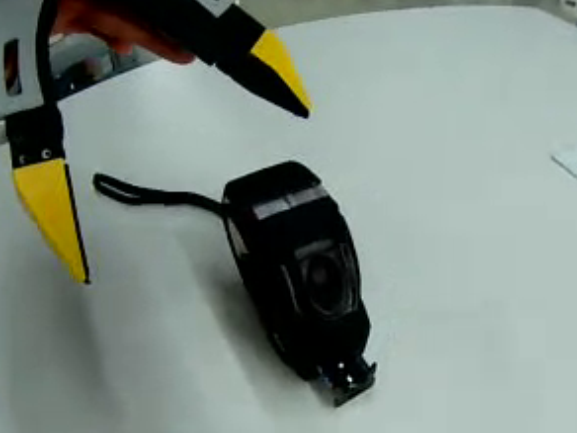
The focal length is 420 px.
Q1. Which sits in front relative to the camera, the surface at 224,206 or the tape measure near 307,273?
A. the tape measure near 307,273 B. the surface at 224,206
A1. A

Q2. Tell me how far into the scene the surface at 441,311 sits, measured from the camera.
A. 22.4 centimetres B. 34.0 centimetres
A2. A

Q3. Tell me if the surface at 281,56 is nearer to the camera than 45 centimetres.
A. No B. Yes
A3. B

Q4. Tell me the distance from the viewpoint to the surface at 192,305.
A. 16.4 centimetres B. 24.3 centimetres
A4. B

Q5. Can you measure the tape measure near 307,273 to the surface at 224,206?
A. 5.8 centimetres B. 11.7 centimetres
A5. A

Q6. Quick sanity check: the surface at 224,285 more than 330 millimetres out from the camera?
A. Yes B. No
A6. B

